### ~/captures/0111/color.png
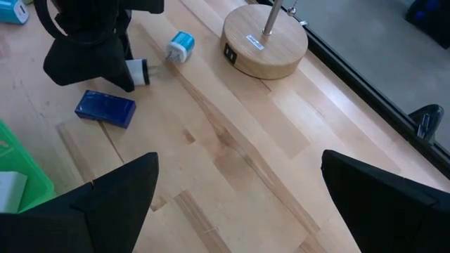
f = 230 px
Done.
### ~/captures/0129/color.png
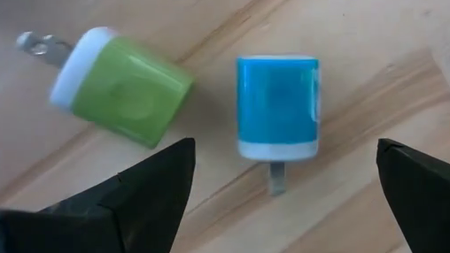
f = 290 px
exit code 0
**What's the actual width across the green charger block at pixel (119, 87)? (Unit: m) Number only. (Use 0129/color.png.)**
0.035

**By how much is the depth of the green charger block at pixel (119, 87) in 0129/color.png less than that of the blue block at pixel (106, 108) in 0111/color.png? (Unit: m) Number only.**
0.193

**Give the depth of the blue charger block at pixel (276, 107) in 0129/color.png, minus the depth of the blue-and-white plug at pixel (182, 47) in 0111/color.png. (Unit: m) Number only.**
-0.234

